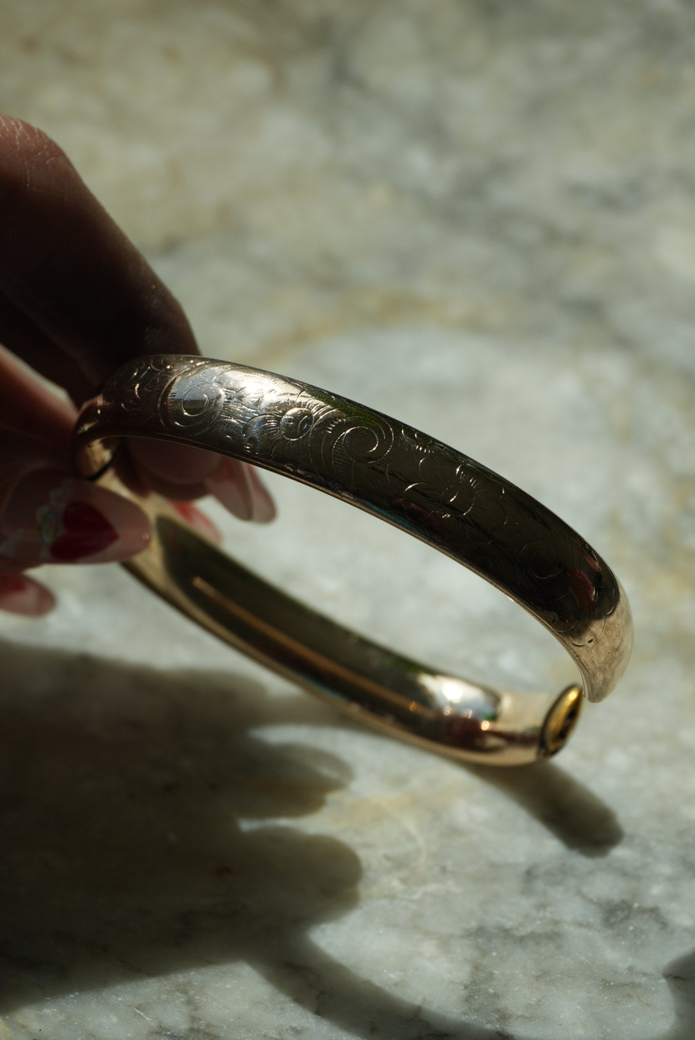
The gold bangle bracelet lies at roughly 7 in from the camera.
